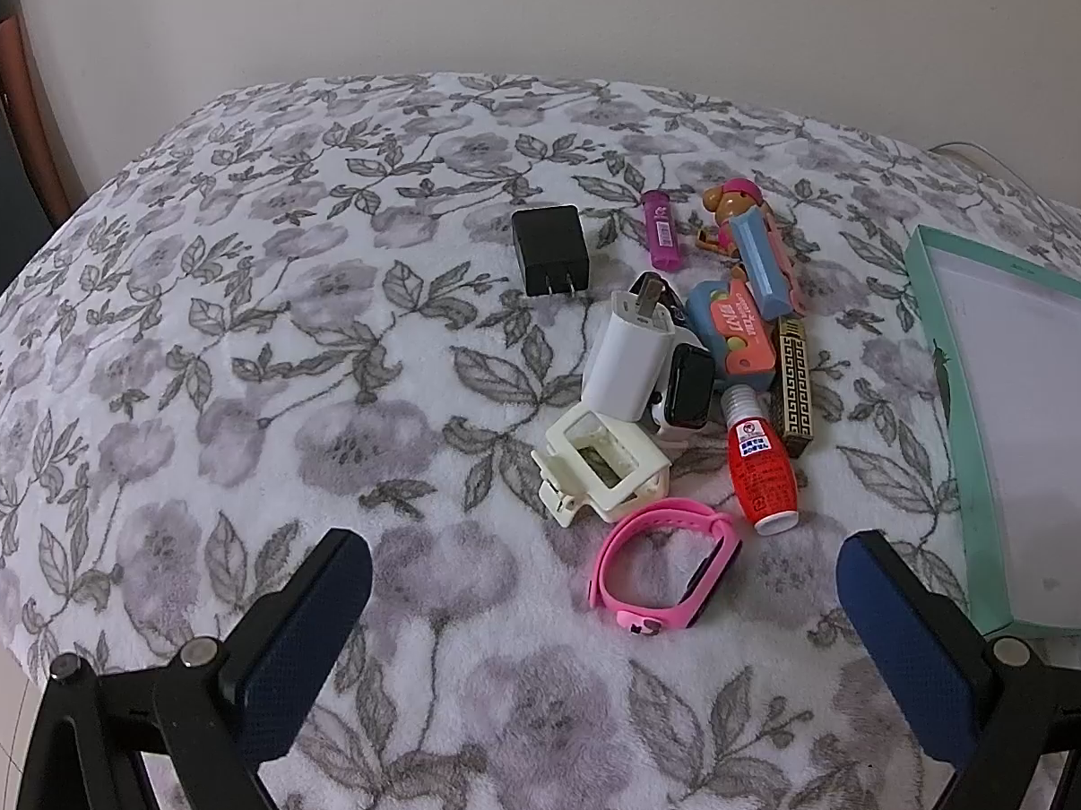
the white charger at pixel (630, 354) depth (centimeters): 22
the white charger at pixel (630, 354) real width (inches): 1
